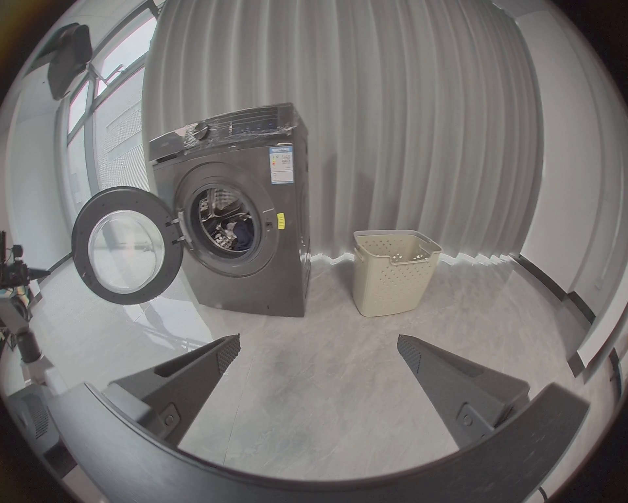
**Question:** Is pixel (258,177) more than 200 mm from where the picture was taken? True or false?
**Answer:** True.

**Question:** Please compare pixel (379,146) and the basket seen at (392,269) and say which is nearer to the camera.
**Answer:** The basket seen at (392,269).

**Question:** between pixel (283,199) and the machine seen at (241,210) which is further from camera
**Answer:** The machine seen at (241,210).

**Question:** How far from the camera would you say pixel (331,198) is, in millimetres?
**Answer:** 1056 mm.

**Question:** Is pixel (187,284) nearer to the camera than pixel (459,265), or the other way round?
**Answer:** Pixel (187,284).

**Question:** Tell me the distance from the viewpoint to pixel (421,263). Answer in millimetres.
**Answer:** 636 mm.

**Question:** Could you work out the distance between pixel (379,146) and the machine seen at (241,210), in millimetres?
**Answer:** 862 mm.

